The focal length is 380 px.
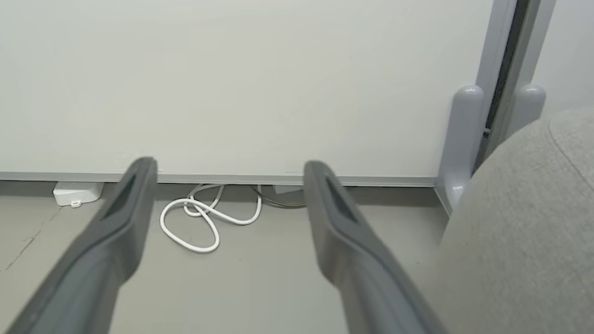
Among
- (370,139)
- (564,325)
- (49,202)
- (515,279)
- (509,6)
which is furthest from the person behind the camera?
(49,202)

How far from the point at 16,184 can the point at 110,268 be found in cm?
95.5

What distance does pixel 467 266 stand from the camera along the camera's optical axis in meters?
0.321

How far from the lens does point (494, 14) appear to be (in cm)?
52.4

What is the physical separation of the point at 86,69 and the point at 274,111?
0.323 m

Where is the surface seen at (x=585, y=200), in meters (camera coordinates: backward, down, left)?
(-0.234, 0.018, -0.161)

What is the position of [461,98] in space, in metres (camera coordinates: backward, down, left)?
(-0.588, -0.101, -0.238)

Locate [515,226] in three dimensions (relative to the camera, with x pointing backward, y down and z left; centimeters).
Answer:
(-26.7, 3.8, -14.0)

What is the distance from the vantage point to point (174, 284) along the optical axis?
1.908 feet

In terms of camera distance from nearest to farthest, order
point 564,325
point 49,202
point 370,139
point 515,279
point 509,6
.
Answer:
point 564,325
point 515,279
point 509,6
point 370,139
point 49,202

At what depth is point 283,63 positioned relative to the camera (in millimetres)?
563

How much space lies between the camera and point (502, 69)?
0.580m

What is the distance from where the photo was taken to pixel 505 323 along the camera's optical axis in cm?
25.4

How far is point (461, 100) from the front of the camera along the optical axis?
1.935 ft

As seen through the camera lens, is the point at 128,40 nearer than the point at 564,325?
No

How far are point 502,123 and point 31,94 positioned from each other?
783 millimetres

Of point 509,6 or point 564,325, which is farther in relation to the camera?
point 509,6

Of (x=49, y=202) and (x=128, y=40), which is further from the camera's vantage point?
(x=49, y=202)

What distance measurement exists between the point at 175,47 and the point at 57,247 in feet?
1.422

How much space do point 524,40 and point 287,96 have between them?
0.331 meters

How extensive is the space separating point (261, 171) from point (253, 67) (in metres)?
0.199

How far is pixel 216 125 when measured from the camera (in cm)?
62.6

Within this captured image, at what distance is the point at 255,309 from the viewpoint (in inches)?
21.72
